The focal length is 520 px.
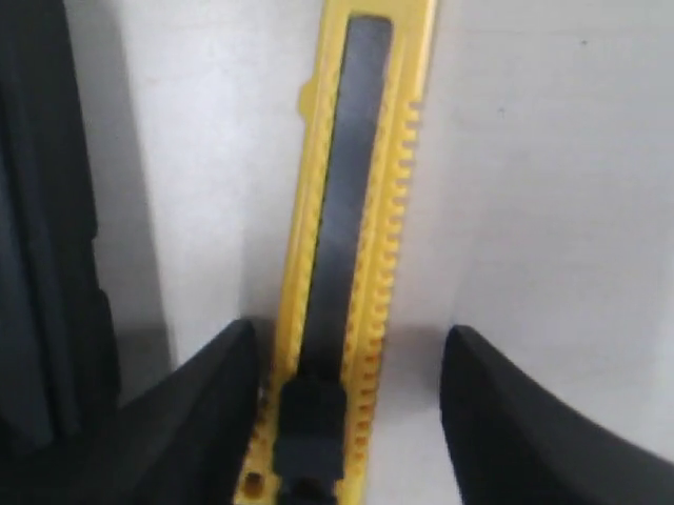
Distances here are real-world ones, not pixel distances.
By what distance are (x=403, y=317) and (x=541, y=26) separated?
7.3cm

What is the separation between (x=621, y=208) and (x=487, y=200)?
0.030 metres

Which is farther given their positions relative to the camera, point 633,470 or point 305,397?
point 305,397

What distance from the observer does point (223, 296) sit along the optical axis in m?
0.128

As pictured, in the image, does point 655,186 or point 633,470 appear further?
point 655,186

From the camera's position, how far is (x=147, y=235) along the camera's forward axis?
126 mm

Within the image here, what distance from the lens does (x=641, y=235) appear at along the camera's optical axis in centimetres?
12.1

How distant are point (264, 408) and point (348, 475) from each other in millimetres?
26

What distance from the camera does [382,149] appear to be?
0.111 meters

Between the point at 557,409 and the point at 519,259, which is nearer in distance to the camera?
the point at 557,409

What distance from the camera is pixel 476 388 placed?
95 millimetres

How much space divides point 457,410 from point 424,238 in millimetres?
39

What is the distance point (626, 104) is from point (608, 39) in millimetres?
15

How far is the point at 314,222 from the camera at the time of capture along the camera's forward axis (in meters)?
0.114

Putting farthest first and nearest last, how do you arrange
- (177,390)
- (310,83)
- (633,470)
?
(310,83) → (177,390) → (633,470)

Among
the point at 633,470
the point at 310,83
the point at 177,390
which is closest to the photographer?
the point at 633,470

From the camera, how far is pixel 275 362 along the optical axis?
0.121m

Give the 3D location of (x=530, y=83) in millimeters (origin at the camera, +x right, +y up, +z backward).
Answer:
(43, 33, -116)

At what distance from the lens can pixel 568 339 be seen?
12.7cm

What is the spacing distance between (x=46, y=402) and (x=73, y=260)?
0.092 feet

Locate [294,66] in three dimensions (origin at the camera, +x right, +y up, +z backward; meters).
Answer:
(-0.009, 0.037, -0.116)

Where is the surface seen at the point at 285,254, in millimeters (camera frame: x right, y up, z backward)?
(-12, -5, -120)

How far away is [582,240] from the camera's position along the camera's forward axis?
122 millimetres
